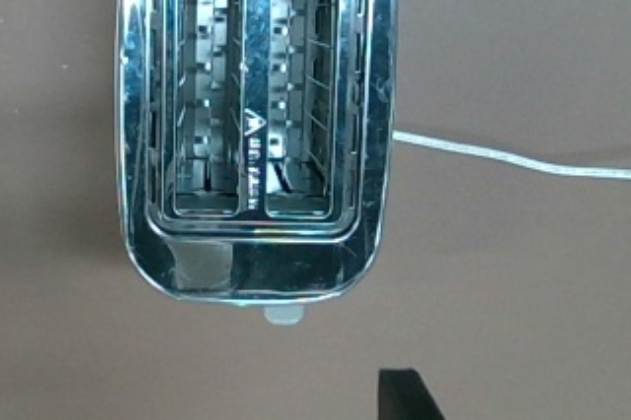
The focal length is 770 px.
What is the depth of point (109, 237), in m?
0.620
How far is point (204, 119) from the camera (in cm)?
49.6
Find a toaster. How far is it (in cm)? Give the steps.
Pixel: (257, 107)
Endpoints: (115, 82), (393, 82)
Size in the image = 393 − 115 = 278 px
Physical size ≈ 15.5 cm
Distance from the camera = focal length × physical size / size in the image = 770 × 15.5 / 278 = 42.9 cm
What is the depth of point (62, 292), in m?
0.627
